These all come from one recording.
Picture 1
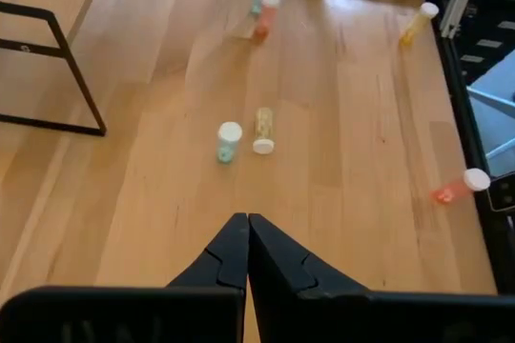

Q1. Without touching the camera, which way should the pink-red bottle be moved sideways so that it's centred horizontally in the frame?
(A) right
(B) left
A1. (B)

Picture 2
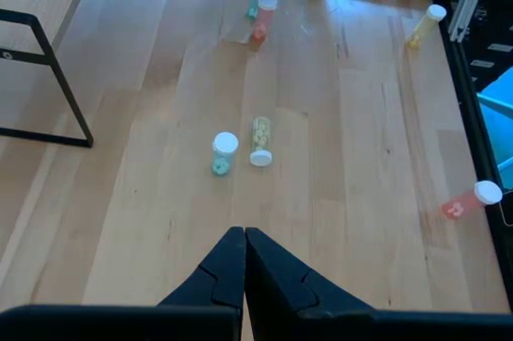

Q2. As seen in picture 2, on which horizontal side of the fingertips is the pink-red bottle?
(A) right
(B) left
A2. (A)

